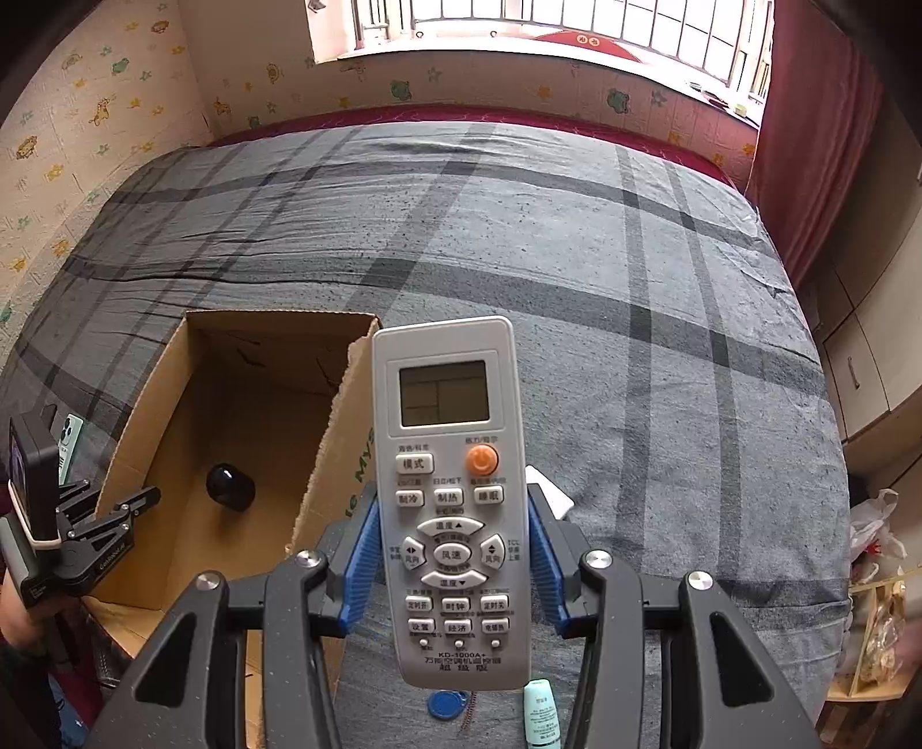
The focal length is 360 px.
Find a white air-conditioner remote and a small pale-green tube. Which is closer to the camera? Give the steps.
White air-conditioner remote: pixel (449, 446), depth ≈ 10.2 cm
Small pale-green tube: pixel (539, 692), depth ≈ 19.1 cm
Compare the depths: 10.2 < 19.1
Answer: white air-conditioner remote
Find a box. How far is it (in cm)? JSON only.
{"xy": [270, 393], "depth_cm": 33.8}
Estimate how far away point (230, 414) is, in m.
0.329
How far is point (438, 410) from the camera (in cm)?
10.4
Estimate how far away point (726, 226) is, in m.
0.461
